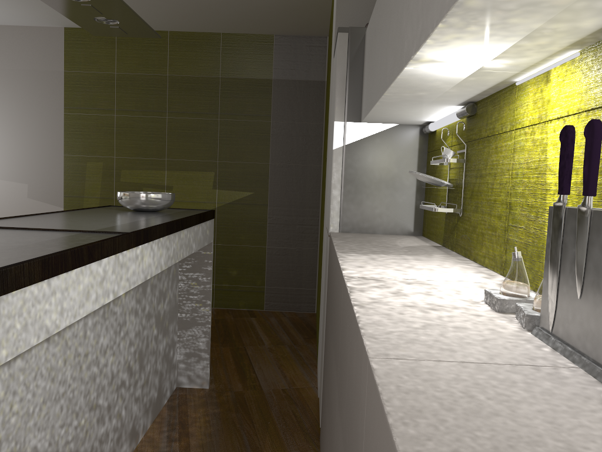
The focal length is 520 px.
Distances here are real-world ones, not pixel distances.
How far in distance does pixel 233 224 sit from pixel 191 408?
8.20ft

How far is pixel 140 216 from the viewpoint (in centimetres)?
251

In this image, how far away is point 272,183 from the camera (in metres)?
5.23

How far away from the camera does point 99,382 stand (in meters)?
2.07

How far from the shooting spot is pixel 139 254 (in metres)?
1.86

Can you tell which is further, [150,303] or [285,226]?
[285,226]

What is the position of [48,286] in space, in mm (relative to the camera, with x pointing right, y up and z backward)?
(-593, -143, -1224)

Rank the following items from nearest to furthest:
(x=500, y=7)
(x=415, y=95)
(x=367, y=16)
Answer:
1. (x=500, y=7)
2. (x=415, y=95)
3. (x=367, y=16)

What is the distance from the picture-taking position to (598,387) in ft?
2.18

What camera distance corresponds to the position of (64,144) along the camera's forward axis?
5.25 meters

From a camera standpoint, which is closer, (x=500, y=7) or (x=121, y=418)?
(x=500, y=7)

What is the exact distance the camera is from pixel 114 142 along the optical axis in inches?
206

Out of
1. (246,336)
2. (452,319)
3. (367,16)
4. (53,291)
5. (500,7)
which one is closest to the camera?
(500,7)

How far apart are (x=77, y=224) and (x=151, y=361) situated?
1039mm

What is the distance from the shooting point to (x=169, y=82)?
5.17 m

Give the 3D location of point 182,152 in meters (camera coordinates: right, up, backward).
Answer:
(-1.19, 0.73, -5.23)

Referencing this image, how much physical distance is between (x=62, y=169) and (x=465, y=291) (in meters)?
4.96

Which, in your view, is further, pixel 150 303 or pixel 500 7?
pixel 150 303

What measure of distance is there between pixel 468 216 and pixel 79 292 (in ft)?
4.22

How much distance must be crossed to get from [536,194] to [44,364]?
4.97 ft

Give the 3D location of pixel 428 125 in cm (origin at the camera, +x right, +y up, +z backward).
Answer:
(59, 47, -241)

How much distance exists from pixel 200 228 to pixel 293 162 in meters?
2.48

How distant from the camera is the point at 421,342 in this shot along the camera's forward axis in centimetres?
82
